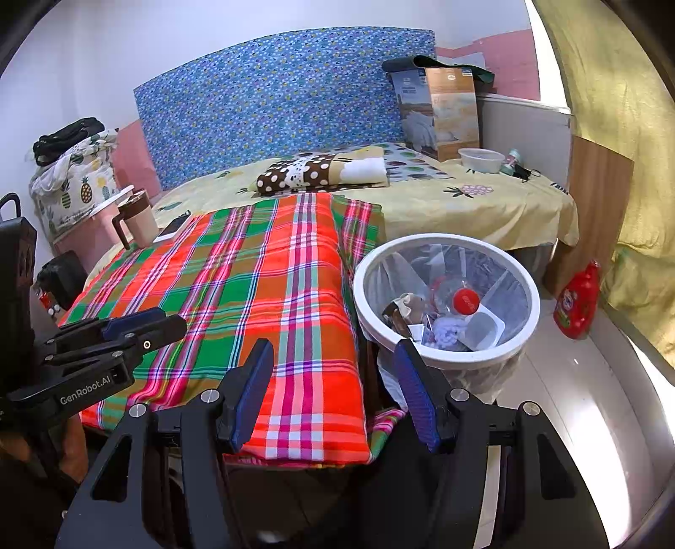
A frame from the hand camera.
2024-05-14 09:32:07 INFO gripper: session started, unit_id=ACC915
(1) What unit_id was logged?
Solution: The logged unit_id was ACC915.
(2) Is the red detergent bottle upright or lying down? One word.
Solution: Upright
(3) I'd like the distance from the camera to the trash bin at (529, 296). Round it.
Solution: 10in
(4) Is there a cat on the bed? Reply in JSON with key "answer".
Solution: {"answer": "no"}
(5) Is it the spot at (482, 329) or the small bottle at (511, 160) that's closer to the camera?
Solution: the spot at (482, 329)
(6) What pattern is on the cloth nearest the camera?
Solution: Multicoloured plaid
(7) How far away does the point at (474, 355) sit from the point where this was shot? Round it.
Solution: 8in
